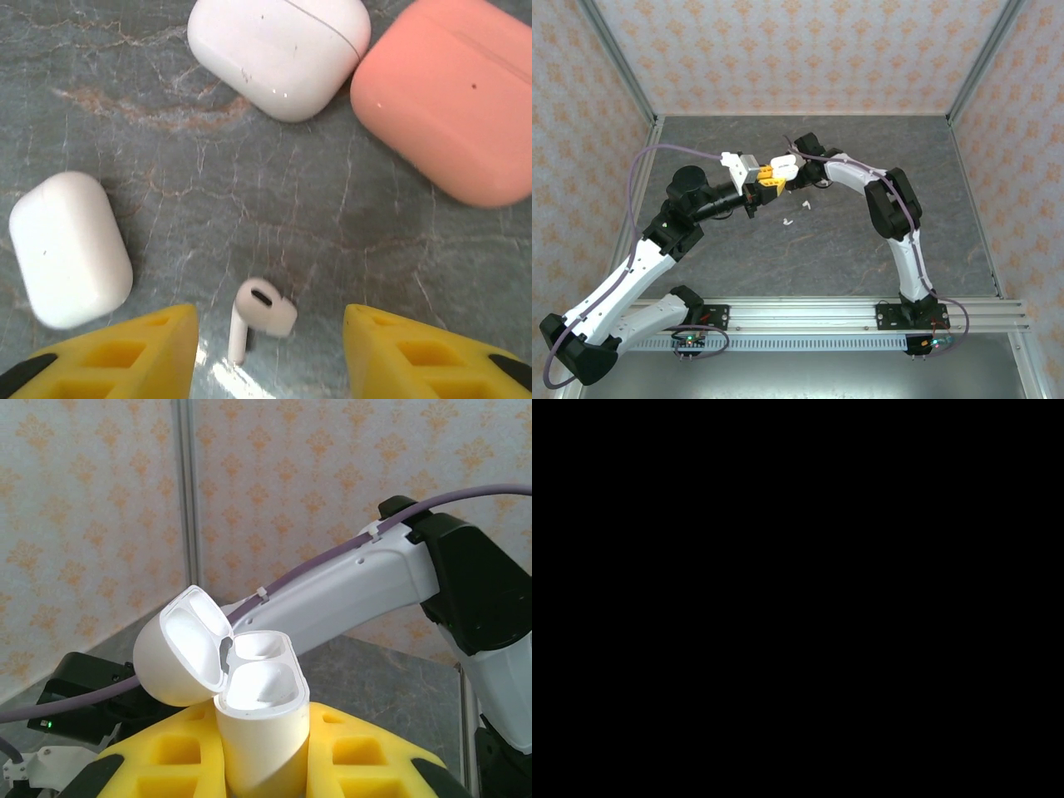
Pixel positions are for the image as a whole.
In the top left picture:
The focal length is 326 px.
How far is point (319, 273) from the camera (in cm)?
11.3
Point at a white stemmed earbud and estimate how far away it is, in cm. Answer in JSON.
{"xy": [261, 311], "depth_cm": 10.7}
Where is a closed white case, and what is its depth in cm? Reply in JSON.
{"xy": [282, 46], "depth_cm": 10.1}
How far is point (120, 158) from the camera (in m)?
0.140
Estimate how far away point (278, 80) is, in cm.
10.2
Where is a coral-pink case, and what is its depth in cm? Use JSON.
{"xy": [453, 99], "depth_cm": 8.5}
